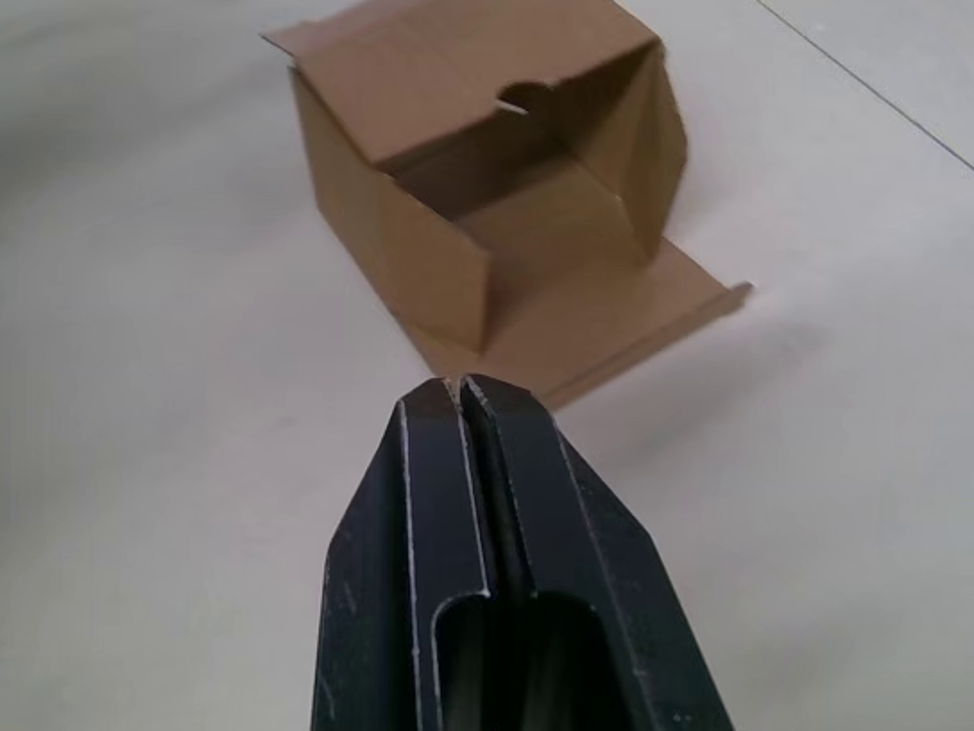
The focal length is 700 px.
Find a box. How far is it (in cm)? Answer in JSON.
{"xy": [469, 79], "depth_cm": 21.6}
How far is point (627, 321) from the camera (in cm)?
24.2
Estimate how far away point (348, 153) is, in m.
0.226
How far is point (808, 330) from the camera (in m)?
0.234
